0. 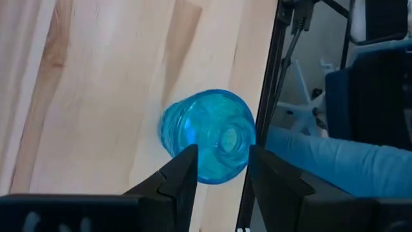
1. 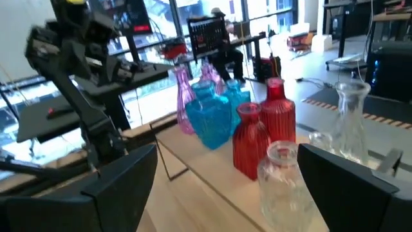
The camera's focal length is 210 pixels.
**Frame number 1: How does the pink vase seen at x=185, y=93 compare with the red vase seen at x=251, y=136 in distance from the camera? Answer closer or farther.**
farther

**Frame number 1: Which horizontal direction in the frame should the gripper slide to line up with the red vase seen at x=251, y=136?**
right

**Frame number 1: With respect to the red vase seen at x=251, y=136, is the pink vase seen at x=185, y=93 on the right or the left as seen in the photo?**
left

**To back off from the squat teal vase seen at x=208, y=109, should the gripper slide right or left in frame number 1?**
right

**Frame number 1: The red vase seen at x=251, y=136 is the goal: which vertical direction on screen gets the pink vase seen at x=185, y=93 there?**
down

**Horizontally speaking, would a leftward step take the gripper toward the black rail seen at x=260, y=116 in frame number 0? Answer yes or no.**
no

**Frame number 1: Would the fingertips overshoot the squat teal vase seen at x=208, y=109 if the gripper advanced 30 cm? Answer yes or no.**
yes

